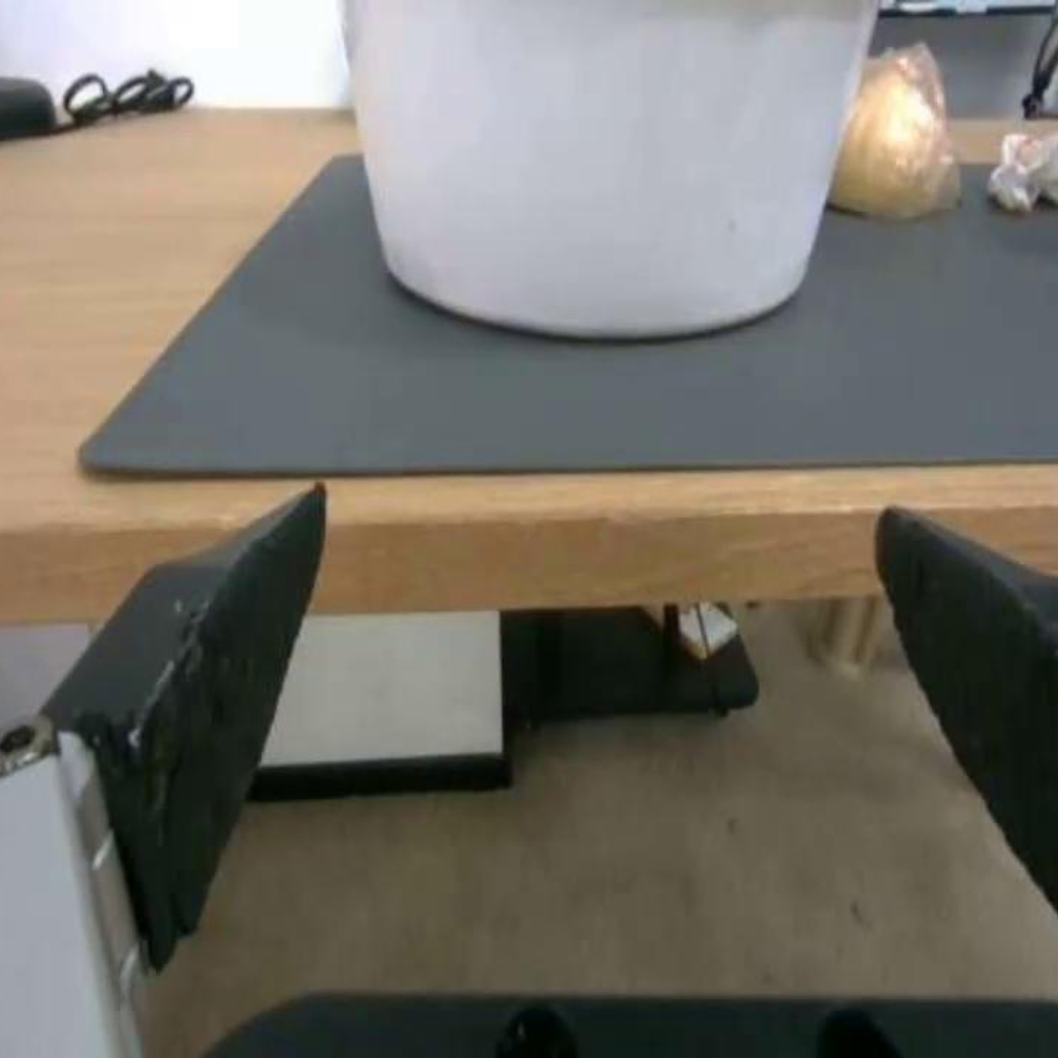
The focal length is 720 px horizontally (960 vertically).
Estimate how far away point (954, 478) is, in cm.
22.0
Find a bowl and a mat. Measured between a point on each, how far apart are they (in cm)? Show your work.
Bowl: pixel (603, 163), depth ~ 23.6 cm
Mat: pixel (663, 382), depth ~ 25.4 cm
Difference across the image ~ 5.6 cm
Depth difference = 25.4 - 23.6 = 1.8 cm
Distance = sqrt(difference across the image**2 + depth difference**2) = sqrt(5.6**2 + 1.8**2) = 5.9 cm
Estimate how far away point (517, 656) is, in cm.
125.6
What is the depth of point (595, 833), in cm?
109.3
